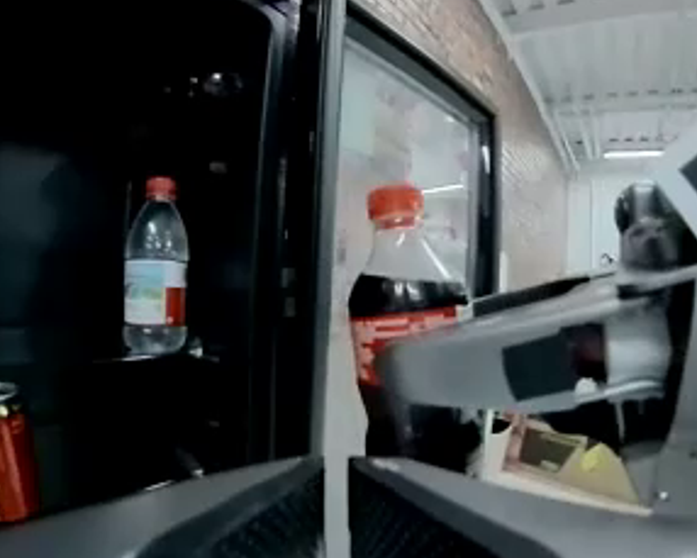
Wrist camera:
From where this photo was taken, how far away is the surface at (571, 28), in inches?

89.9

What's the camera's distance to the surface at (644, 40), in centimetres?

233.1

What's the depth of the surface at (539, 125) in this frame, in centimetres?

318.9

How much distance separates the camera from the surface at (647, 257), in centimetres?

10.3

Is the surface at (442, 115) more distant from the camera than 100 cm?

No.

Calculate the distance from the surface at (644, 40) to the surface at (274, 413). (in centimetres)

391.0

